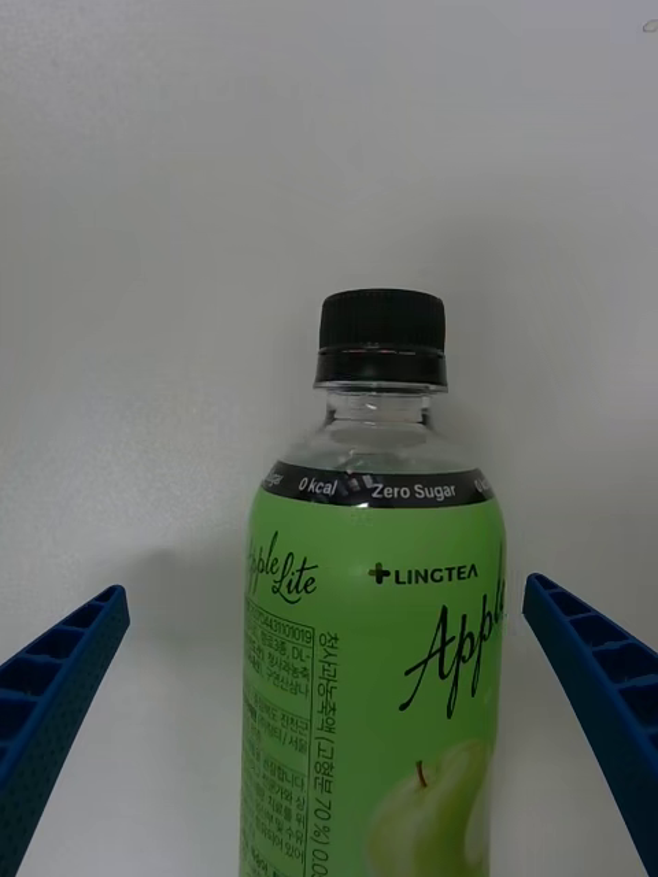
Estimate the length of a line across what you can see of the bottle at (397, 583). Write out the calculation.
True size ≈ 5.8 cm
Opposite edges: (246, 581), (505, 586)
Size in pixels = sqrt((505 - 246)^2 + (586 - 581)^2) = 259 px
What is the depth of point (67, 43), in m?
0.151
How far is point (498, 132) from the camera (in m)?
0.165
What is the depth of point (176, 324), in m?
0.158
